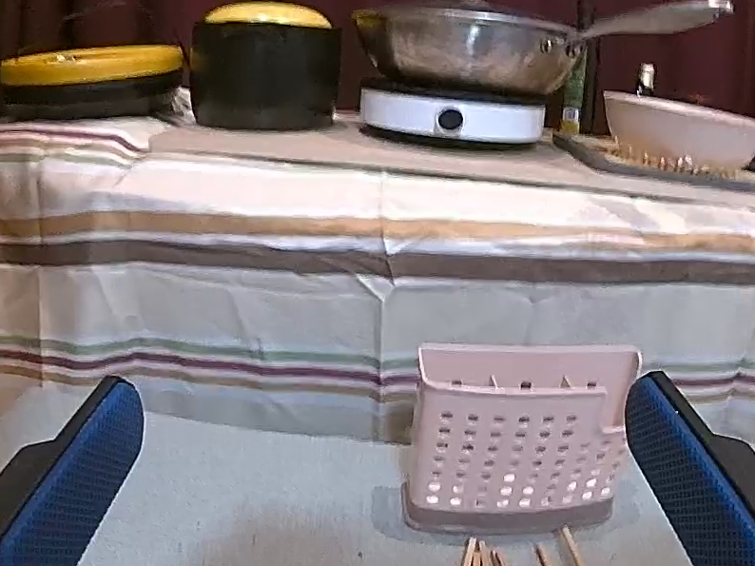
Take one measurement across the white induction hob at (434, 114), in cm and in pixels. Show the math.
True span ≈ 24.2 cm
Endpoints: (359, 105), (542, 128)
Span in the image = √((542 − 359)² + (128 − 105)²) = 184 px
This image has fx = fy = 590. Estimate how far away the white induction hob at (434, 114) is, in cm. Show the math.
Distance = focal length × true span ÷ span in the image = 590 × 24.2 ÷ 184 = 77.6 cm
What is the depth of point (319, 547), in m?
0.41
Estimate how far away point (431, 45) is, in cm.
67.8
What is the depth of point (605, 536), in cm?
42.7
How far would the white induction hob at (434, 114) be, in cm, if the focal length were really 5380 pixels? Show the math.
Distance = focal length × true span ÷ span in the image = 5380 × 24.2 ÷ 184 = 707.6 cm
